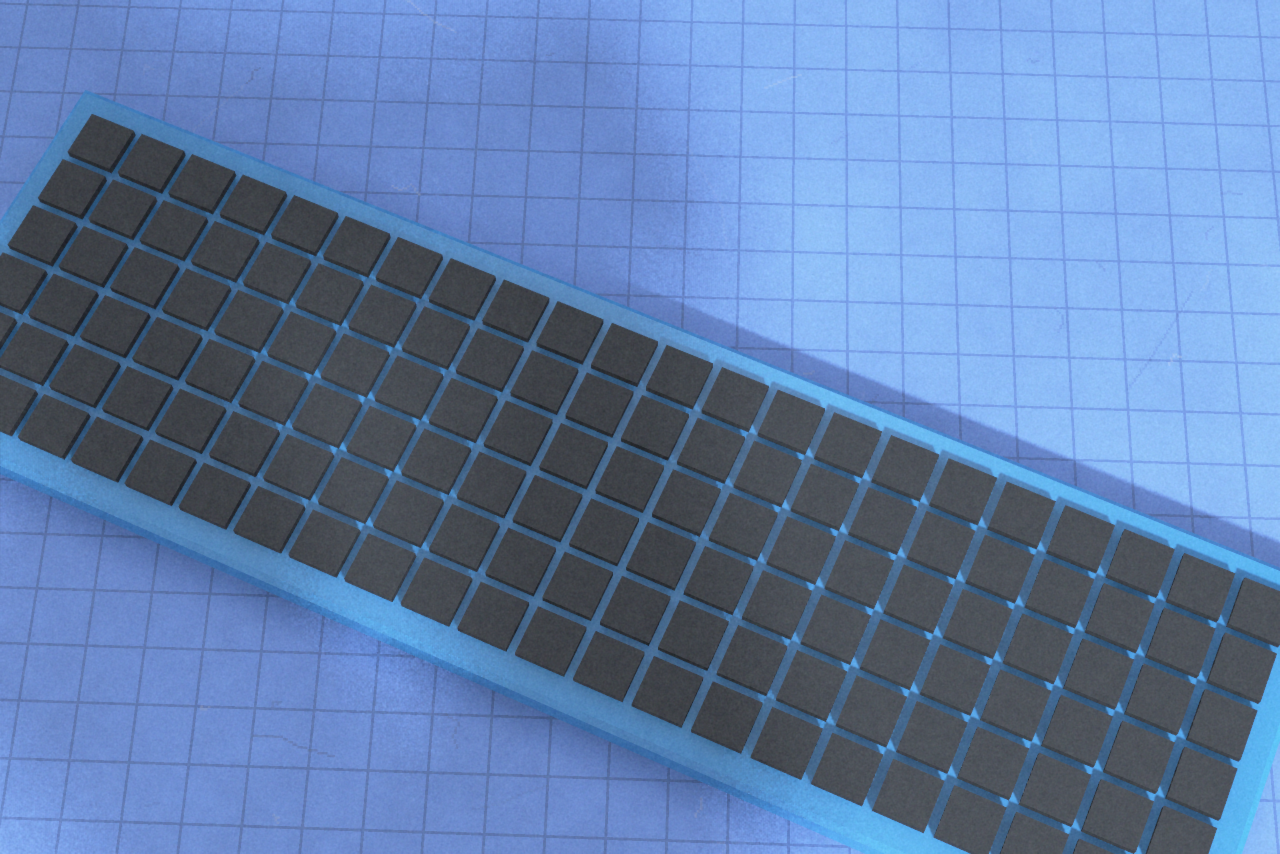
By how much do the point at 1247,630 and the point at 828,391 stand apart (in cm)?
14.5

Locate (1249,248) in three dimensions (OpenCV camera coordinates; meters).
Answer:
(0.202, -0.059, 0.694)

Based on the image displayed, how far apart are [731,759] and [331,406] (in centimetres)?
16.6

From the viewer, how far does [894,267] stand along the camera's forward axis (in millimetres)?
692

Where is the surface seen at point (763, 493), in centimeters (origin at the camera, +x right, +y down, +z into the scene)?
(3.8, 2.0, 64.2)

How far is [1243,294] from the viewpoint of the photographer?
687 millimetres

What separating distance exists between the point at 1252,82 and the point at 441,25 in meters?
0.280

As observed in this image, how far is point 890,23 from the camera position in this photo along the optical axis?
0.730 meters

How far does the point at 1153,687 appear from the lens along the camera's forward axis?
617 mm

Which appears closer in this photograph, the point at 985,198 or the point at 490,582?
the point at 490,582

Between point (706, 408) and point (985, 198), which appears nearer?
point (706, 408)

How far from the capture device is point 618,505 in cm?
64.4

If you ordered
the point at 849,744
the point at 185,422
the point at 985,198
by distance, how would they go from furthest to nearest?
the point at 985,198 → the point at 185,422 → the point at 849,744

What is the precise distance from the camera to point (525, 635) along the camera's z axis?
2.048 ft

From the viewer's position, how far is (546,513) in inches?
25.19

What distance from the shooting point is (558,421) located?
2.150ft

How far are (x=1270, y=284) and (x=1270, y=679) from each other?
0.462ft
